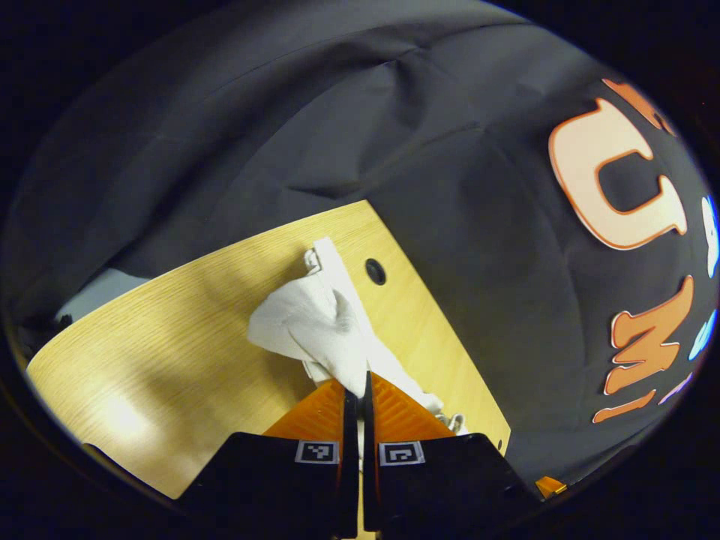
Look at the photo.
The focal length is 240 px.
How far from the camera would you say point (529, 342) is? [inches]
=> About 18.0in
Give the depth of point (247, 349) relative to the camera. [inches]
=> About 8.5in
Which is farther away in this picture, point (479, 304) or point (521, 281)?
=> Point (479, 304)
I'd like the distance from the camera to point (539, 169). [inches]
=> About 12.8in
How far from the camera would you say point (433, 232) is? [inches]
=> About 21.0in
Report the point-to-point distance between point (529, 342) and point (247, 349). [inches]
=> About 23.5in
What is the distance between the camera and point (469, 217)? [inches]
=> About 18.6in
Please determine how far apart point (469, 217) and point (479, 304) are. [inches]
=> About 9.5in
